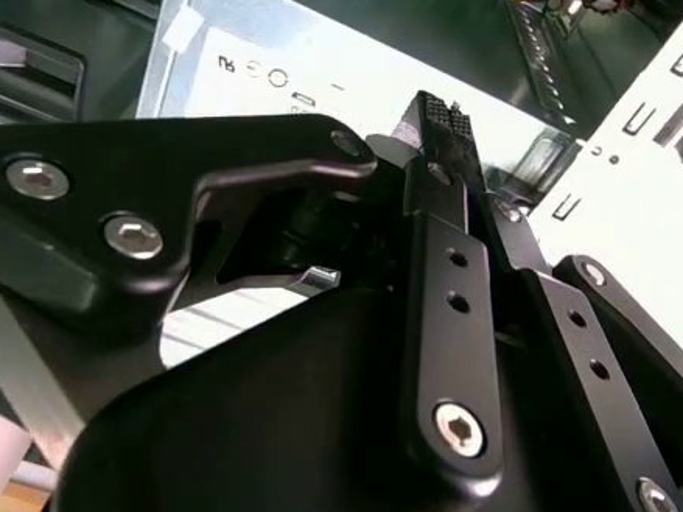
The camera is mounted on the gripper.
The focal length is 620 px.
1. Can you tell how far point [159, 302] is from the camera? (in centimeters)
7.8 cm.
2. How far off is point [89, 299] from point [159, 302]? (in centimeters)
0.8 cm.
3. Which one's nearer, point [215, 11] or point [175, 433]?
Point [175, 433].
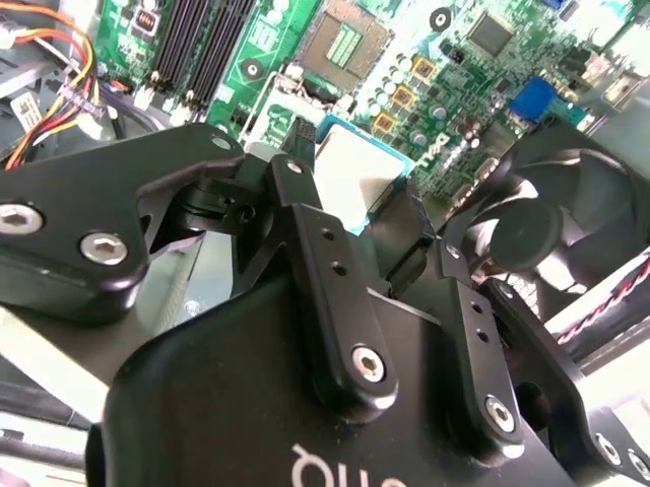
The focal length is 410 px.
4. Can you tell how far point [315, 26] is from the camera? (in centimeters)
21.2 cm.
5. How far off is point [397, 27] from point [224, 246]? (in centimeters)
14.8 cm.
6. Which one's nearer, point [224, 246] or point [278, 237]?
Point [278, 237].
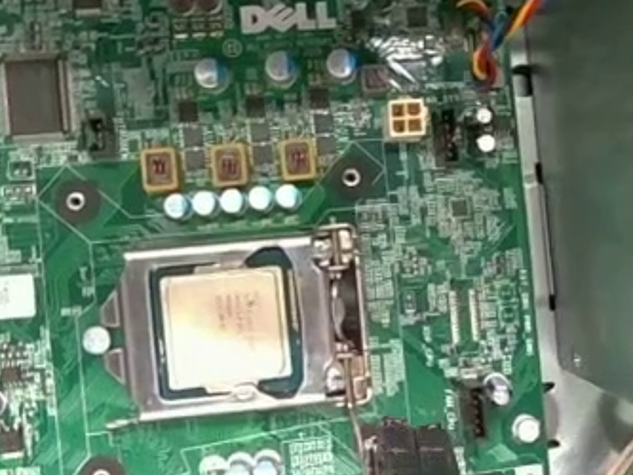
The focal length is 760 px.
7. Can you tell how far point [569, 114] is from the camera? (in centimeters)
19.8 cm.
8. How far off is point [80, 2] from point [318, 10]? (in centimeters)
6.5 cm.
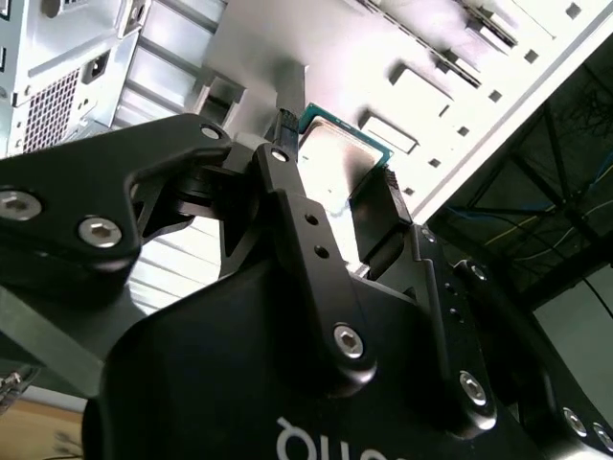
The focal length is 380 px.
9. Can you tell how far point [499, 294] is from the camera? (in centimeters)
12.0 cm.
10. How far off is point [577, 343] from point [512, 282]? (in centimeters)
49.0 cm.
